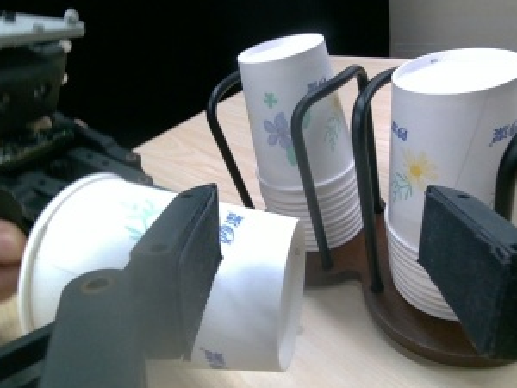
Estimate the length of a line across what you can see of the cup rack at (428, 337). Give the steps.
Real span ≈ 15.1 cm
Edges: (316, 88), (421, 356)
Span in pixels = √((421 - 316)² + (356 - 88)²) = 288 px
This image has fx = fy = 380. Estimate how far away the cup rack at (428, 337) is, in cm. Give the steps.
Distance from the camera = focal length · real span / span in pixels = 380 · 15.1 / 288 = 19.9 cm
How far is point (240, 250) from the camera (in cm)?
12.2
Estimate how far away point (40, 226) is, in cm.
11.8
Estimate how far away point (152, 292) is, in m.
0.066
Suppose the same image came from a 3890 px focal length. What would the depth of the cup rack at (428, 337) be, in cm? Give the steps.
Distance from the camera = focal length · real span / span in pixels = 3890 · 15.1 / 288 = 204.0 cm
